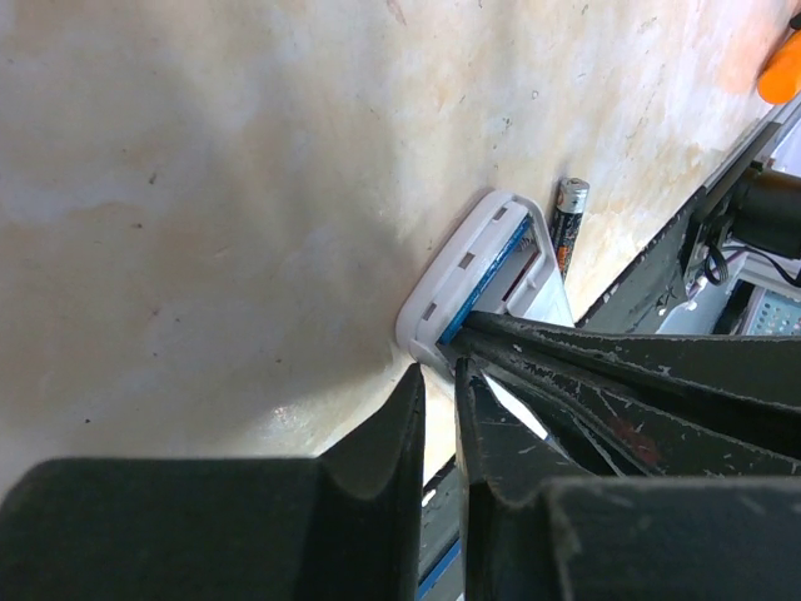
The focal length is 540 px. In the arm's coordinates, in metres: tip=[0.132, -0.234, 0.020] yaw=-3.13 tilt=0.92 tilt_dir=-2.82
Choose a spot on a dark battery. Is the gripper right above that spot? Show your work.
Dark battery: pixel (572, 197)
Spot straight below the gripper: (443, 370)
Error right in the picture: about 0.074 m
Error up in the picture: about 0.024 m
Picture right, in the arm's axes = (cos(yaw), sin(yaw)) = (cos(-3.13), sin(-3.13)) = (-1.000, -0.012)
Picture up, in the arm's axes = (-sin(yaw), cos(yaw)) = (0.012, -1.000)
Move = error right * picture right + error up * picture up = 0.074 * (-1.000, -0.012) + 0.024 * (0.012, -1.000) = (-0.074, -0.025) m
New position = tip + move = (0.132, -0.234) + (-0.074, -0.025) = (0.058, -0.259) m
Length of the move = sqrt((-0.074)^2 + (-0.025)^2) = 0.078 m
Lined up (within 0.02 m)? 0.078 >= 0.02, so no
